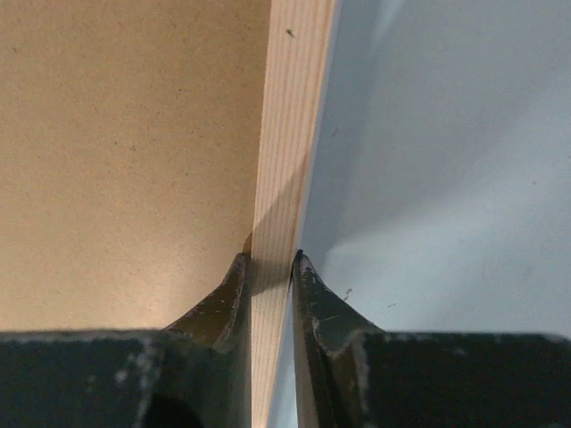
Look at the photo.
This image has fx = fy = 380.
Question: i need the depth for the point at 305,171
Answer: 12.7 centimeters

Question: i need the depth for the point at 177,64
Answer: 11.8 centimeters

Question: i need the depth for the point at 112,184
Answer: 14.1 centimeters

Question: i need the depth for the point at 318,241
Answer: 15.1 centimeters

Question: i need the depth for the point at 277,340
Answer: 16.8 centimeters

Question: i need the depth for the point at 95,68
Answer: 12.0 centimeters

